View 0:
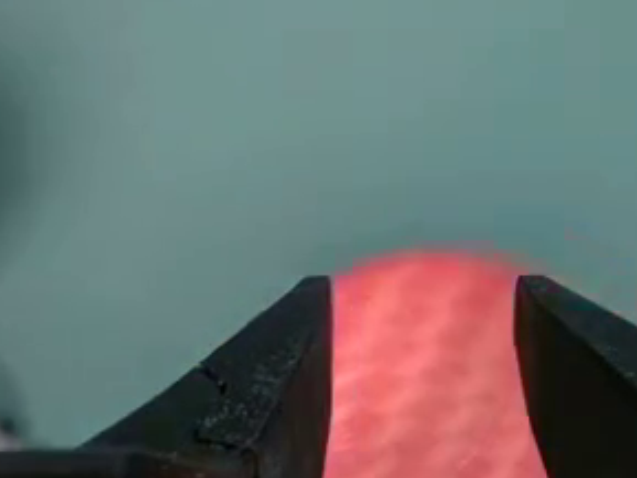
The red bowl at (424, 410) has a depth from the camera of 25.0cm.
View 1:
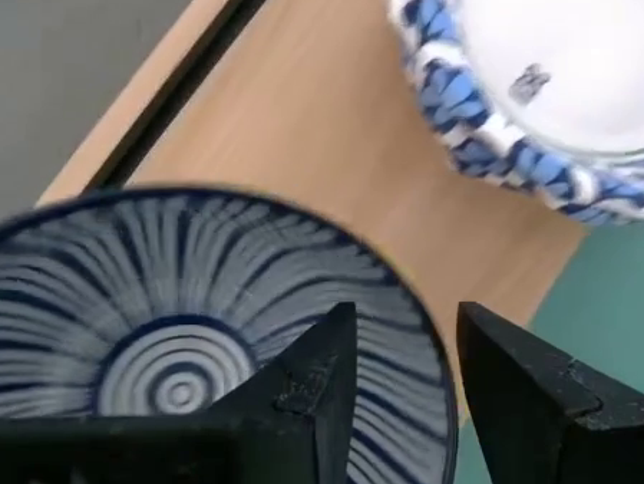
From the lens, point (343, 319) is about 9.4cm away.
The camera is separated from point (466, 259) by 22.9cm.
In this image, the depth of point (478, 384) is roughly 8.8cm.
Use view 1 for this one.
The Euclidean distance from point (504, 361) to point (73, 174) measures 24.1cm.
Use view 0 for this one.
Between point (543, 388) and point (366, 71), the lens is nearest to point (543, 388).
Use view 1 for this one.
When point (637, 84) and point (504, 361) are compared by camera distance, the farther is point (637, 84).
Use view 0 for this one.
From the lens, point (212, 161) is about 28.7cm away.
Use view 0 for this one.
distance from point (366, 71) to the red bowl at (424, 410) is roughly 13.0cm
